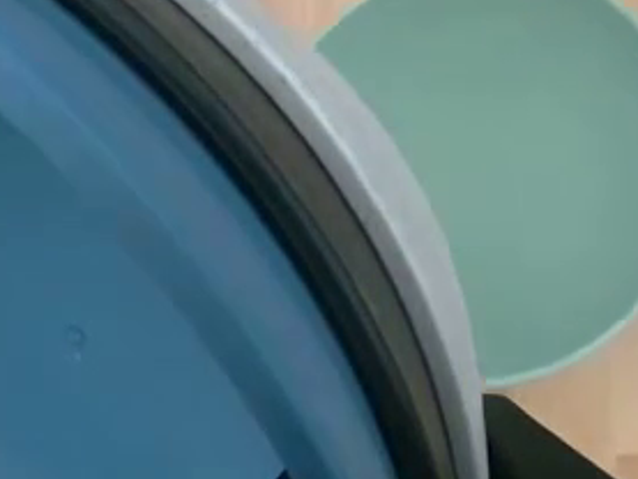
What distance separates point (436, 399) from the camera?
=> approximately 0.08 m
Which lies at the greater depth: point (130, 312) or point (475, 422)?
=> point (130, 312)
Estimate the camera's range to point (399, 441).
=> approximately 0.07 m
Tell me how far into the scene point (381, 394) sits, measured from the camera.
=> approximately 0.07 m
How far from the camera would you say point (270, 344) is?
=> approximately 0.06 m
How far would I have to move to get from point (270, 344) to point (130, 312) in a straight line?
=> approximately 0.05 m
